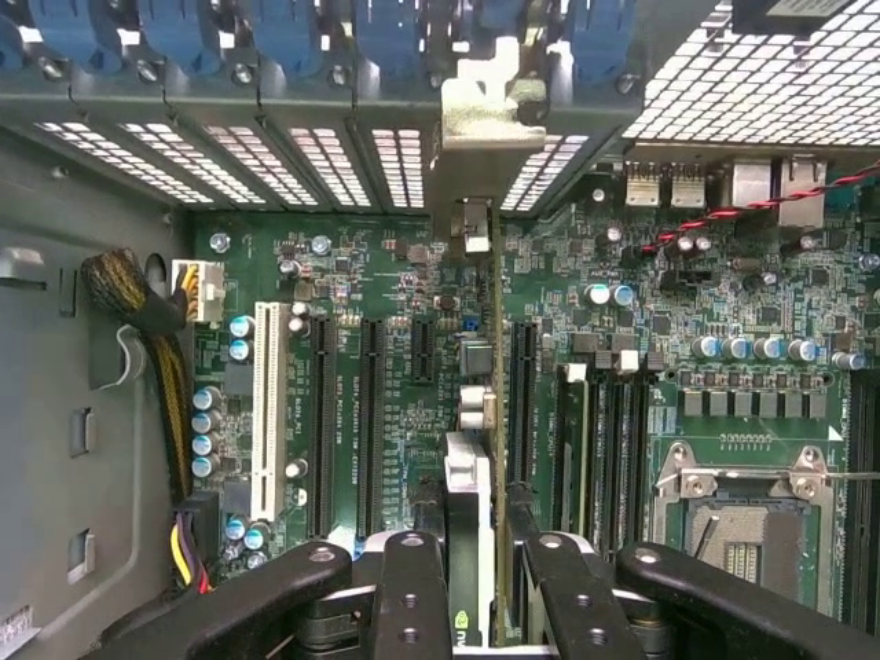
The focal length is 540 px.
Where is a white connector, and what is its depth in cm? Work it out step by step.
Position in the image: (209, 275)
Edges: (198, 260), (198, 322)
Apparent size = 322 - 260 = 62 px
True size ≈ 2.3 cm
Depth = focal length * true size / apparent size = 540 * 2.3 / 62 = 20.0 cm
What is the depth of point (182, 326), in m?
0.177
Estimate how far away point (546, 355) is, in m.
0.223
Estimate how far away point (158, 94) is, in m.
0.114
